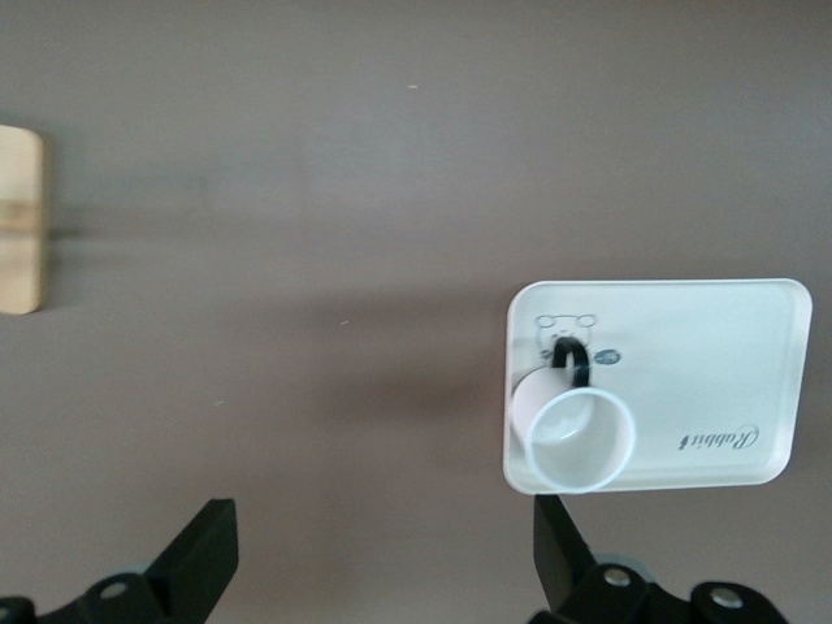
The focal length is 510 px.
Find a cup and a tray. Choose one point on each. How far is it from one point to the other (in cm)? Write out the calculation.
Cup: at (577, 438), depth ≈ 50.5 cm
Tray: at (728, 337), depth ≈ 50.3 cm
Offset across the image ≈ 18.3 cm
Depth offset = 50.5 - 50.3 = 0.2 cm
Straight-line distance = √(offset across the image² + depth offset²) = √(18.3² + 0.2²) = 18.3 cm
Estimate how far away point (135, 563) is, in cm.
50.4
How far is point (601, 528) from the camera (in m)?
0.54
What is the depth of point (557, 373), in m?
0.46
